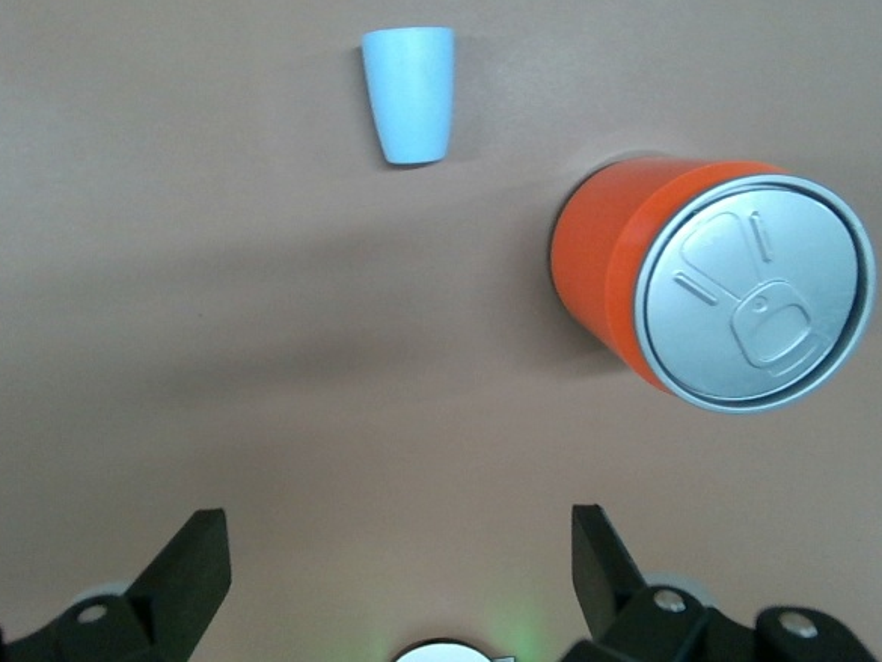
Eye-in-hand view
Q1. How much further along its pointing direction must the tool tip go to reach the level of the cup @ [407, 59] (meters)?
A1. That'd be 0.328 meters.

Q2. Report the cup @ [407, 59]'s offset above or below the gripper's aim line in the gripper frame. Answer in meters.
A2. For the arm to point straight at the cup @ [407, 59], its up/down shift in the gripper frame is 0.217 meters up.

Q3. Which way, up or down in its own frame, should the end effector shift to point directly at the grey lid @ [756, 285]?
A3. Move up.

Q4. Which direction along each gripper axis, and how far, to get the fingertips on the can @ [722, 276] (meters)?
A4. It's 0.200 meters to the right, 0.051 meters up and 0.225 meters forward.

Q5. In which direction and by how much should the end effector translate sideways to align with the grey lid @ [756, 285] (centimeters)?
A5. Estimate: 22.4 centimeters to the right.

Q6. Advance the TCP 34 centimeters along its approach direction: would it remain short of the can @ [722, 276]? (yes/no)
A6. no

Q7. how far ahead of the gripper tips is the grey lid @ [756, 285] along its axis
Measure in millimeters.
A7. Around 227 millimeters forward.

